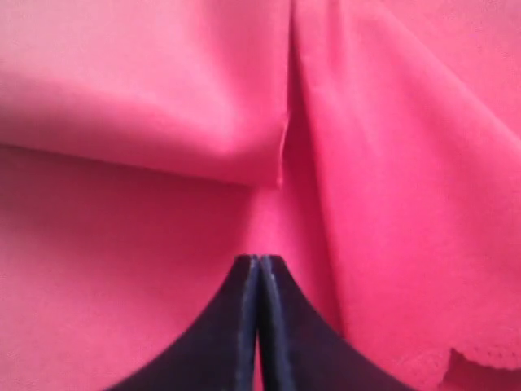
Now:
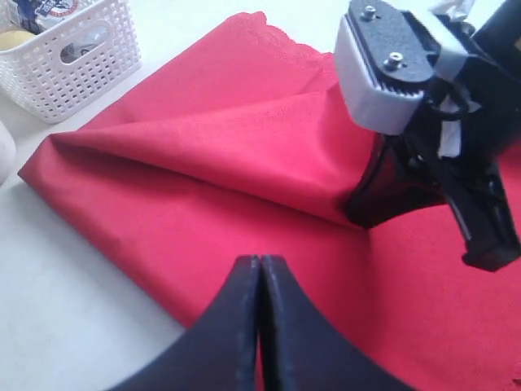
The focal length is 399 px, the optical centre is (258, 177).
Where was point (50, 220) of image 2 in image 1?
out of view
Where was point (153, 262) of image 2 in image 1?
out of view
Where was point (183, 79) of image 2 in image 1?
out of view
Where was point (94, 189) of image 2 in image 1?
out of view
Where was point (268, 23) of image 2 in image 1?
out of view
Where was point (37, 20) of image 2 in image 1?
out of view
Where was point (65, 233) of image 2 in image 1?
out of view
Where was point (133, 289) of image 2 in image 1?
out of view
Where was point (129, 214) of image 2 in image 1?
out of view
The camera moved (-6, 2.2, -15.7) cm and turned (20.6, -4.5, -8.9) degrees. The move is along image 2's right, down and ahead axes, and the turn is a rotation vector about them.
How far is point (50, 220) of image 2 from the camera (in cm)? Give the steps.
Same point in image 1: out of view, so can't triangulate
Estimated depth ≈ 32.7 cm
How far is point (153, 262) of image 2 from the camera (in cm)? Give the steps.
Same point in image 1: out of view, so can't triangulate
Estimated depth ≈ 28.1 cm
